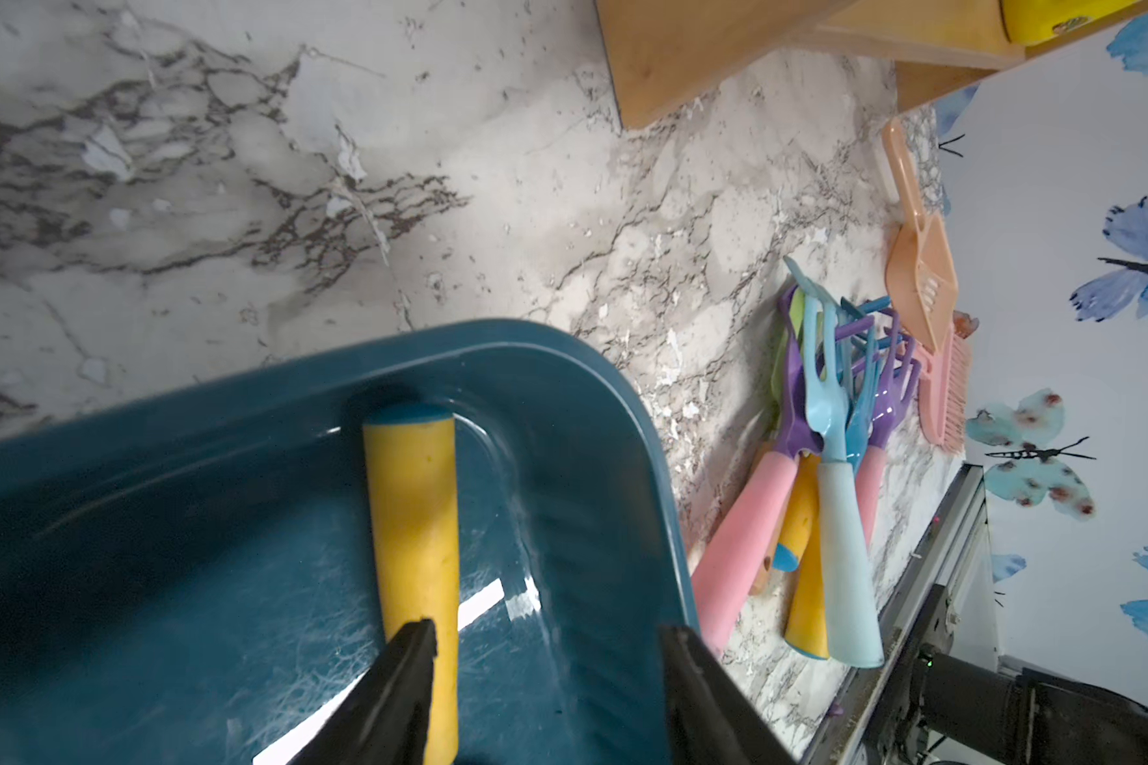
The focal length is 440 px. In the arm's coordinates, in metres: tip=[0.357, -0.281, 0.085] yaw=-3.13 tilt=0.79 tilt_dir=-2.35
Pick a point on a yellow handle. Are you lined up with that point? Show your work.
Yellow handle: pixel (410, 440)
Going straight down, the gripper lands at: (459, 584)
Gap right in the image ≈ -0.018 m
Gap up in the image ≈ 0.040 m
Image right, in the arm's axes = (cos(yaw), sin(yaw)) = (cos(-3.13), sin(-3.13)) = (-1.000, -0.012)
Image up, in the arm's axes = (-sin(yaw), cos(yaw)) = (0.012, -1.000)
Move = gap right * image right + gap up * image up = -0.018 * (-1.000, -0.012) + 0.040 * (0.012, -1.000) = (0.018, -0.040) m
Goal = tip + move = (0.357, -0.281) + (0.018, -0.040) = (0.375, -0.321) m
Length of the move = sqrt(0.018^2 + (-0.040)^2) = 0.044 m
Lined up (within 0.02 m)? 0.044 >= 0.02, so no
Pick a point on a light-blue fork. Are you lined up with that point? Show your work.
Light-blue fork: pixel (844, 548)
Going straight down, the gripper lands at: (459, 584)
Gap right in the image ≈ 0.230 m
Gap up in the image ≈ -0.023 m (measured parallel to the ground, though from here the point appears above the landing spot)
Image right, in the arm's axes = (cos(yaw), sin(yaw)) = (cos(-3.13), sin(-3.13)) = (-1.000, -0.012)
Image up, in the arm's axes = (-sin(yaw), cos(yaw)) = (0.012, -1.000)
Move = gap right * image right + gap up * image up = 0.230 * (-1.000, -0.012) + (-0.023) * (0.012, -1.000) = (-0.230, 0.020) m
Goal = tip + move = (0.357, -0.281) + (-0.230, 0.020) = (0.127, -0.261) m
Length of the move = sqrt((-0.230)^2 + 0.020^2) = 0.231 m
Lined up (within 0.02 m)? 0.231 >= 0.02, so no
